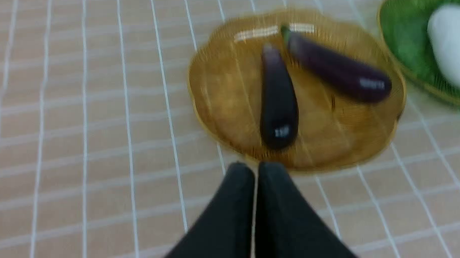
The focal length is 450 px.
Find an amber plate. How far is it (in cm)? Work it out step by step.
Location: (224, 88)
Edges: (195, 53), (397, 124)
Apparent size = sqrt((397 - 195)**2 + (124 - 53)**2) = 214 px
Actual size ~ 24.1 cm
Depth = focal length * actual size / apparent size = 450 * 24.1 / 214 = 50.7 cm
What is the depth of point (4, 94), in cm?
54.3
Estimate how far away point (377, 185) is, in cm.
46.7
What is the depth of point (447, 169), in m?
0.482
